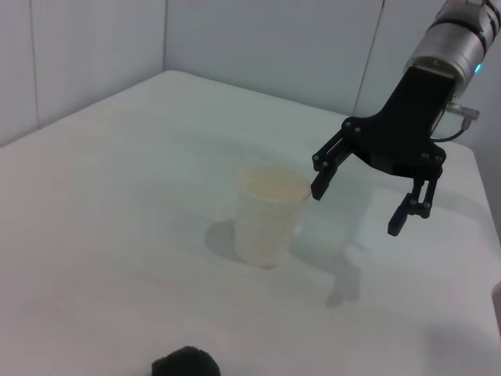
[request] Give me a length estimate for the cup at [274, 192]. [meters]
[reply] Estimated 0.100 m.
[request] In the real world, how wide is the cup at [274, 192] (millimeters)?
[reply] Approximately 56 mm.
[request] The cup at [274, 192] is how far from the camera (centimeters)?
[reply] The camera is 47.6 cm from the cup at [274, 192].
